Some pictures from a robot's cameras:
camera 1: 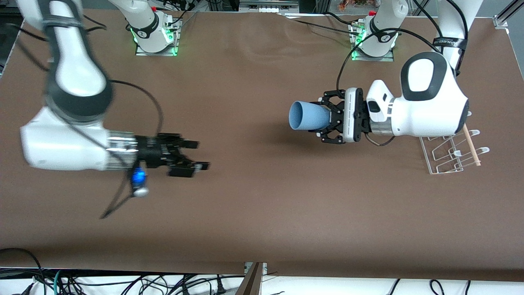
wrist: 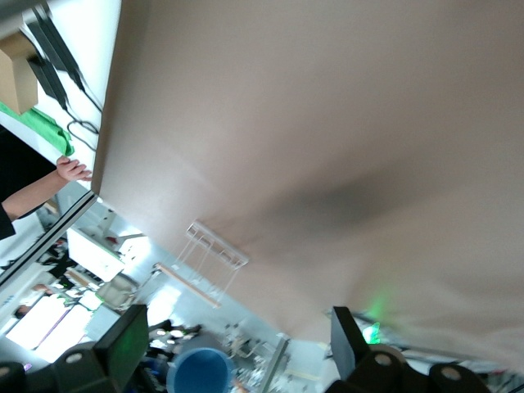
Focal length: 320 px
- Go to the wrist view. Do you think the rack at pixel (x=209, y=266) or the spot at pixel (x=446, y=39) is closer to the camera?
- the spot at pixel (x=446, y=39)
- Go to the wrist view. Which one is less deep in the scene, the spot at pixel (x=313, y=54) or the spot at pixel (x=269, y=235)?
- the spot at pixel (x=313, y=54)
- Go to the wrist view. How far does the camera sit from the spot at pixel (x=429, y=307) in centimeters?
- 76.9 cm
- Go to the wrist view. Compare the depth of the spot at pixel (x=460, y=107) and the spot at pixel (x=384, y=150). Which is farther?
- the spot at pixel (x=384, y=150)
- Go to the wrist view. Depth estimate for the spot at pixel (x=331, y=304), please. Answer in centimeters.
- 104.1 cm
